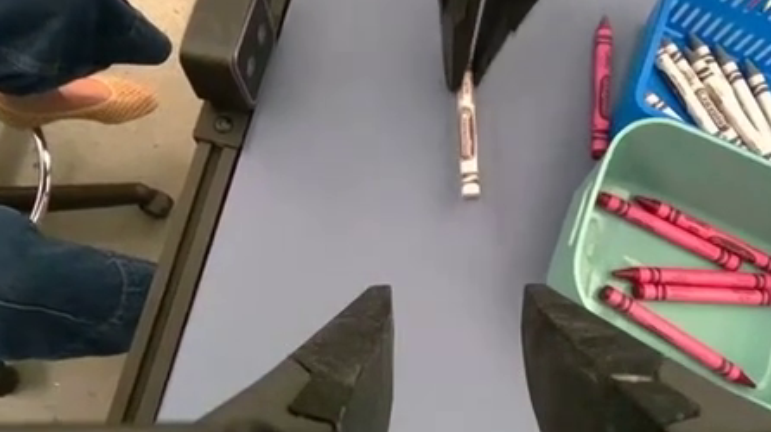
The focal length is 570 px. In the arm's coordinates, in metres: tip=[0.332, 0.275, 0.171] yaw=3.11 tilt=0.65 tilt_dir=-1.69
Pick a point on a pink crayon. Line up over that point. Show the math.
Pink crayon: at (690, 346)
Going straight down, the gripper lands at: (404, 362)
Error right in the picture ≈ 0.143 m
Error up in the picture ≈ 0.009 m
Picture right, in the arm's axes = (cos(yaw), sin(yaw)) = (cos(3.11), sin(3.11)) = (-1.000, 0.032)
Picture up, in the arm's axes = (-sin(yaw), cos(yaw)) = (-0.032, -1.000)
Move = error right × picture right + error up × picture up = 0.143 × (-1.000, 0.032) + 0.009 × (-0.032, -1.000) = (-0.143, -0.004) m
Target = tip + move = (0.332, 0.275) + (-0.143, -0.004) = (0.189, 0.271) m
Length of the move = √((-0.143)² + (-0.004)²) = 0.143 m
Lined up before moving (within 0.02 m)? 0.143 ≥ 0.02, so no
